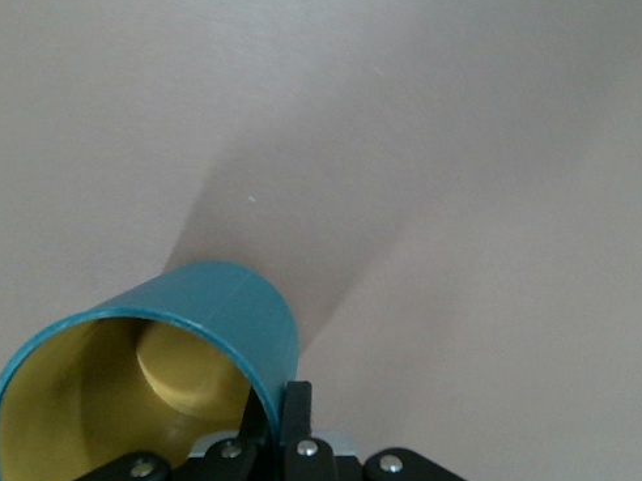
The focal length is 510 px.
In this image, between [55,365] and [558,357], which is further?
[558,357]

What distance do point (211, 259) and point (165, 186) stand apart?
1.51 inches

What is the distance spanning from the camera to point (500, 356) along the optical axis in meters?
0.242

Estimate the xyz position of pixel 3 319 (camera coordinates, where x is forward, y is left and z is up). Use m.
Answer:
(0.231, 0.147, -0.036)

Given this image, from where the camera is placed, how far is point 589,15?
213mm

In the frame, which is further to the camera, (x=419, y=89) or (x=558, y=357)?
(x=558, y=357)

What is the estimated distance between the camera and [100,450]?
17.3cm

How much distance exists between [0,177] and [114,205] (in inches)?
2.01

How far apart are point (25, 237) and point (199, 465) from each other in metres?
0.161

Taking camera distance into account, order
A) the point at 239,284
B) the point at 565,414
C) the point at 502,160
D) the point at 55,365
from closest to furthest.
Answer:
the point at 55,365, the point at 239,284, the point at 502,160, the point at 565,414

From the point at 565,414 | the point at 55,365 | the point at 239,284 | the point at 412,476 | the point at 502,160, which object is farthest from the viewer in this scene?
the point at 565,414

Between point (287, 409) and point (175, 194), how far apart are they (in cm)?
11.9

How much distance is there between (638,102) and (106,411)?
9.99 inches

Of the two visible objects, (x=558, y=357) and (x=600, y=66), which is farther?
(x=558, y=357)

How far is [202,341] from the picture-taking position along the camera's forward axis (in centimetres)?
21.7

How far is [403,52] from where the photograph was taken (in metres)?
0.214

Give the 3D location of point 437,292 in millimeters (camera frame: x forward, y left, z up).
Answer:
(235, -54, -24)

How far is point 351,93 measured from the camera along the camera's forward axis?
21.6cm

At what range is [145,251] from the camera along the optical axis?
0.744 ft

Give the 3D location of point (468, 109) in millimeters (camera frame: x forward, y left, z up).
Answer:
(219, -64, 57)

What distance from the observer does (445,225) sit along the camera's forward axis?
22.9cm

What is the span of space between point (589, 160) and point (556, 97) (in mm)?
32

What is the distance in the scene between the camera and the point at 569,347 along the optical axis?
0.243m
